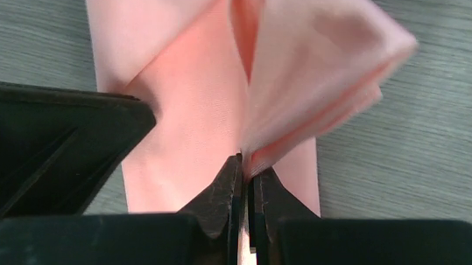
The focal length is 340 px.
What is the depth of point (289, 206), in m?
0.091
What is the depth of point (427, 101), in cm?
14.3
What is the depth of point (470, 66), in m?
0.134
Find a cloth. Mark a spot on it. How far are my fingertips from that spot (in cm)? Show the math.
Where the fingertips would meet: pixel (249, 167), depth ≈ 14.9 cm
Cloth: pixel (251, 50), depth ≈ 14.7 cm
Ahead = object depth − fingertip depth = 14.7 − 14.9 = -0.2 cm
Right of the fingertips ≈ 0.1 cm
Down from the fingertips ≈ -5.1 cm
Distance = √(ahead² + right² + down²) = √((-0.2)² + 0.1² + (-5.1)²) = 5.1 cm
